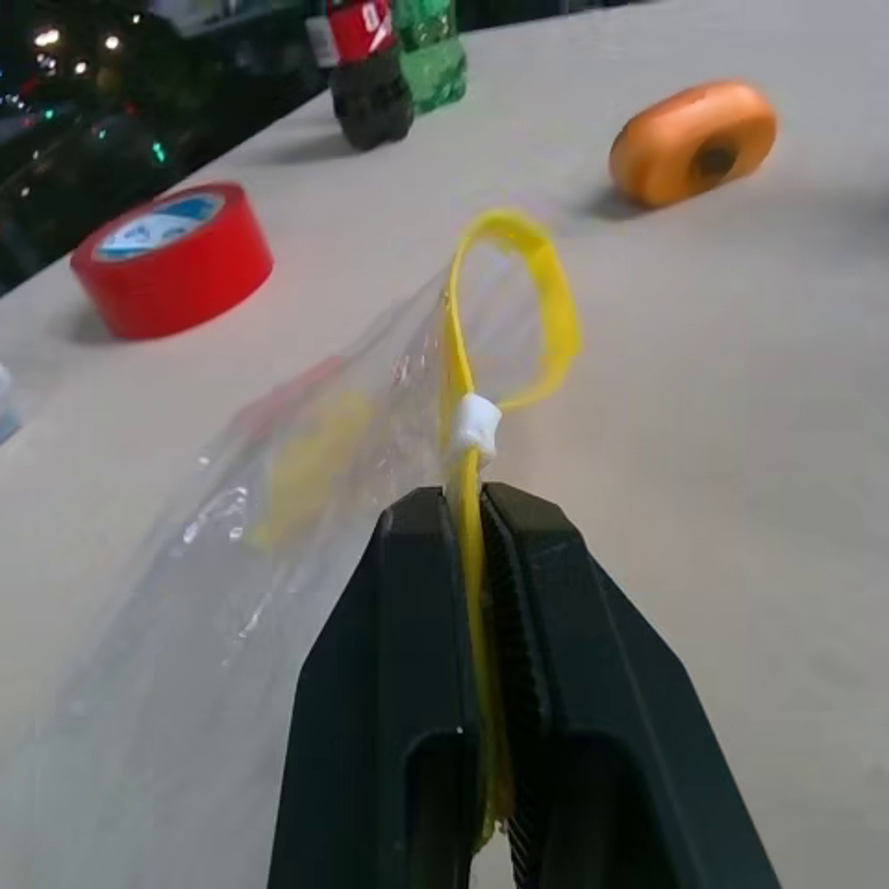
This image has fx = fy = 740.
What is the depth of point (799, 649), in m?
0.158
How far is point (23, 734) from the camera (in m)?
0.202
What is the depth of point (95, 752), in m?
0.190
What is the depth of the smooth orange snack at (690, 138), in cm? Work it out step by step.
Physical size ≈ 4.3 cm
Edge pixels: (674, 96), (710, 187)
Size in pixels = √((710 - 674)² + (187 - 96)²) = 98 px
Distance = focal length · physical size / size in pixels = 740 · 4.3 / 98 = 32.5 cm
